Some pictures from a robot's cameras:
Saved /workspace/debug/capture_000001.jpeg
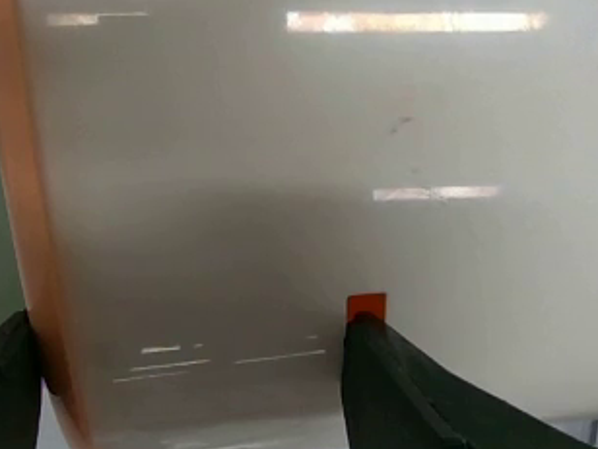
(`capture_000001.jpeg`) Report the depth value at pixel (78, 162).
4.3 inches.

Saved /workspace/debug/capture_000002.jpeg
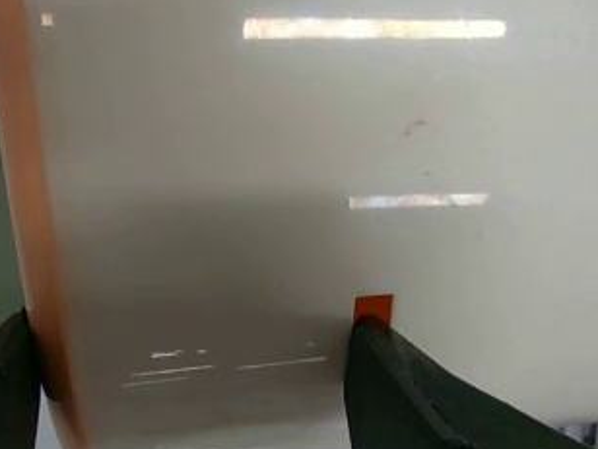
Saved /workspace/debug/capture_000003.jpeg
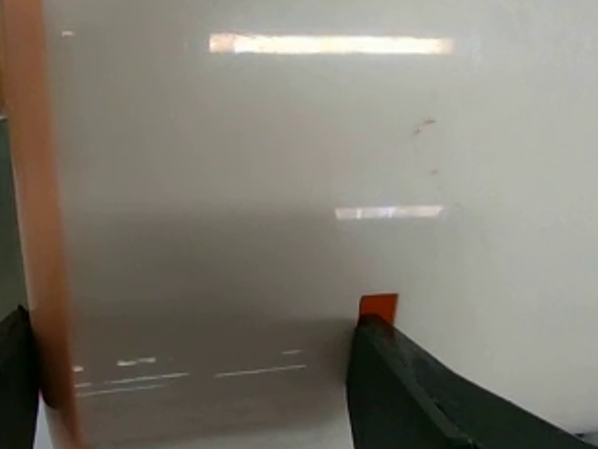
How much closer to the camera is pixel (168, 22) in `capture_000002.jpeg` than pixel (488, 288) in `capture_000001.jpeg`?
1.1 inches.

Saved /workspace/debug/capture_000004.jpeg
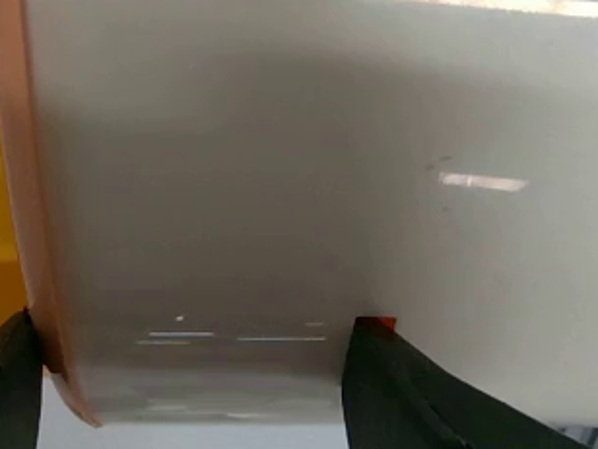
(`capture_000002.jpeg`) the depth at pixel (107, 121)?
4.3 inches.

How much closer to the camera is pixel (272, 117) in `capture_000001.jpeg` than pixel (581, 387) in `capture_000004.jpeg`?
1.3 inches.

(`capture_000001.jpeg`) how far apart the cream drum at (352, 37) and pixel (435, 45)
0.5 inches.

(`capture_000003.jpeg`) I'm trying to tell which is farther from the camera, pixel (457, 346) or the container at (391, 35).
Pixel (457, 346).

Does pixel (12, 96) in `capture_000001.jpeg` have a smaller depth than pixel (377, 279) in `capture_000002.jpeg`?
Yes.

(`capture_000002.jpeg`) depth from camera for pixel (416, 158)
4.9 inches.

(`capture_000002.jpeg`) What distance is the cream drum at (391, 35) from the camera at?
4.6 inches.

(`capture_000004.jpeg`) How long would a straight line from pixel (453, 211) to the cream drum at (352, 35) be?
1.3 inches.

